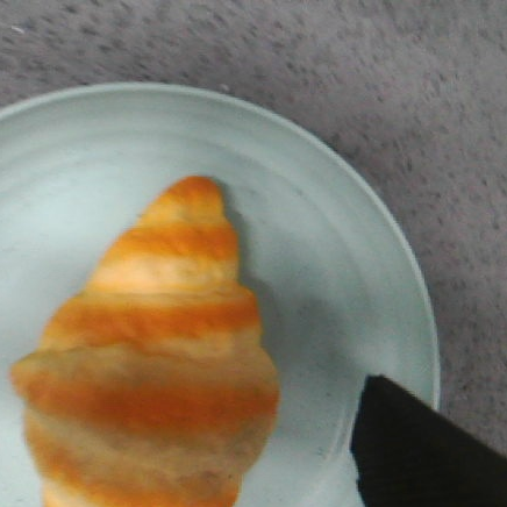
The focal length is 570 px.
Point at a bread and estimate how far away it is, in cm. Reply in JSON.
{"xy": [147, 384], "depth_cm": 16.6}
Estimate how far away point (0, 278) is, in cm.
19.2
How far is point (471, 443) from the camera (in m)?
0.083
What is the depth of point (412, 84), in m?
0.218
